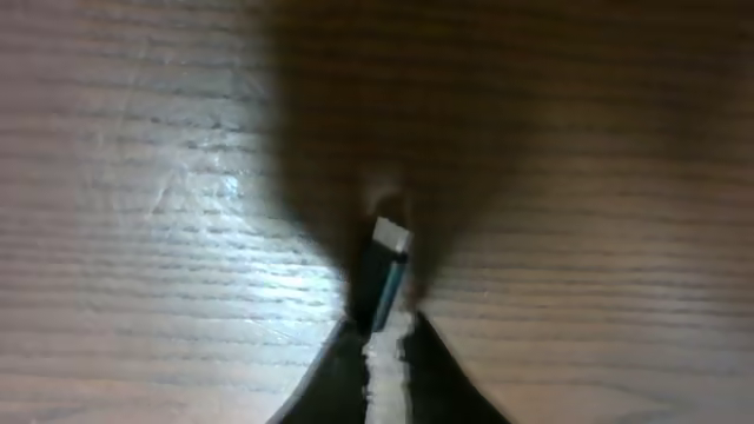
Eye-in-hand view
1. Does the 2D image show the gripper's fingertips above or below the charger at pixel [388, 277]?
below
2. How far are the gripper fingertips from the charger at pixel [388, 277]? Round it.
2 cm
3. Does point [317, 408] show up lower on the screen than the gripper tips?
yes
